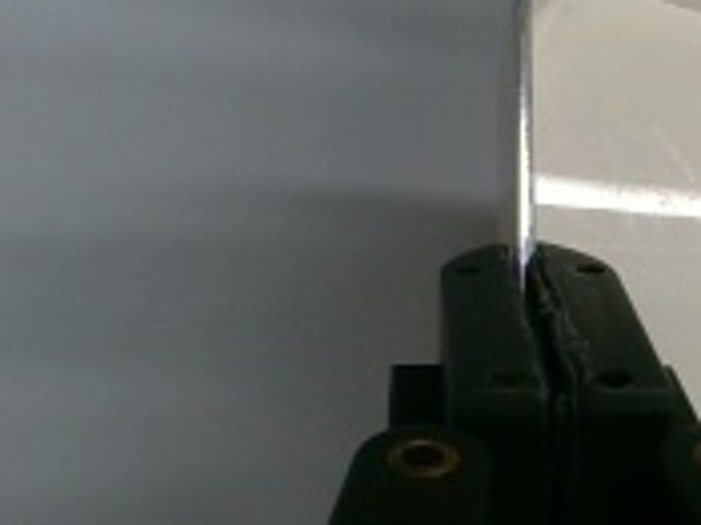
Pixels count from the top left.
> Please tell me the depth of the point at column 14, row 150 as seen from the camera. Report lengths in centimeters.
16 cm
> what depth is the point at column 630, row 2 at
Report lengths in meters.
0.16 m
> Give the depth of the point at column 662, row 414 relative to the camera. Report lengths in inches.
3 in
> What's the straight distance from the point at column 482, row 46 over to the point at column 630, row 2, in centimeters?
5 cm
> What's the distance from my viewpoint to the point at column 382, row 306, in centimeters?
17 cm
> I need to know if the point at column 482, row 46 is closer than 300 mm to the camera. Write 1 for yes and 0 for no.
1
